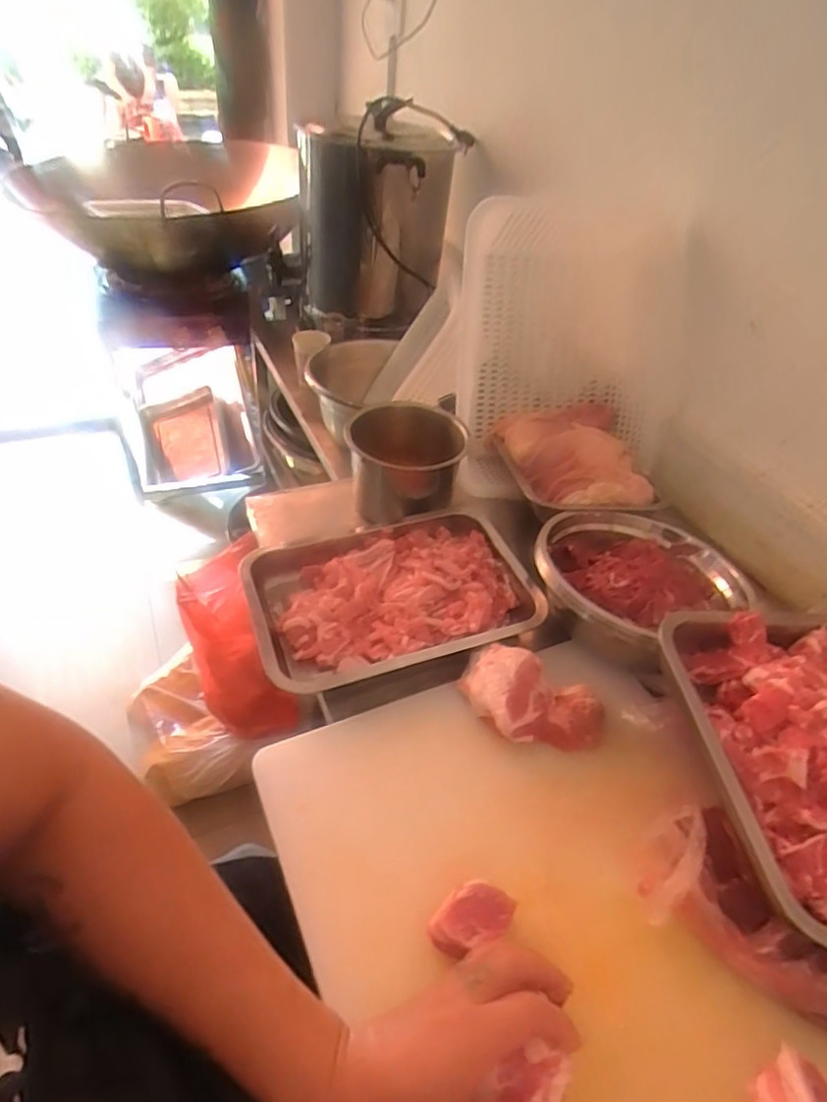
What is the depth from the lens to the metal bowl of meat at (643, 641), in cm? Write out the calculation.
Edges: (544, 591), (754, 591)
Actual size across the view ≈ 24.0 cm
Apparent size = 754 - 544 = 210 px
Focal length ≈ 620 px
Depth = focal length · actual size / apparent size = 620 · 24.0 / 210 = 70.9 cm
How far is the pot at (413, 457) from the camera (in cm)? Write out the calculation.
Edges: (395, 401), (395, 523)
Actual size across the view ≈ 16.1 cm
Apparent size = 523 - 401 = 122 px
Depth = focal length · actual size / apparent size = 620 · 16.1 / 122 = 81.8 cm
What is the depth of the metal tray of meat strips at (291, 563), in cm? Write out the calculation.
Edges: (256, 638), (527, 573)
Actual size across the view ≈ 31.6 cm
Apparent size = √((527 - 256)² + (638 - 573)²) = 279 px
Depth = focal length · actual size / apparent size = 620 · 31.6 / 279 = 70.2 cm
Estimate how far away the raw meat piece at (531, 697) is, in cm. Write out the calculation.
Edges: (469, 662), (596, 745)
Actual size across the view ≈ 14.4 cm
Apparent size = √((596 - 469)² + (745 - 662)²) = 152 px
Depth = focal length · actual size / apparent size = 620 · 14.4 / 152 = 58.7 cm
